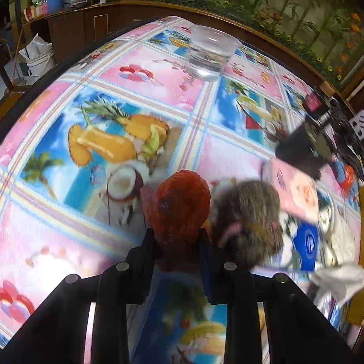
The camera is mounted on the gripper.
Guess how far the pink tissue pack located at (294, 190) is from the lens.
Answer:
14.9 cm.
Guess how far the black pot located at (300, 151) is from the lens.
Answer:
15.5 cm.
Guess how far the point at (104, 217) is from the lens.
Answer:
12.2 cm.
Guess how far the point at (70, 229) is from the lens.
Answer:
11.0 cm.
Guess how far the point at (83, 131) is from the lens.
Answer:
14.1 cm.
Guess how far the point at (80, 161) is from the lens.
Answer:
13.1 cm.
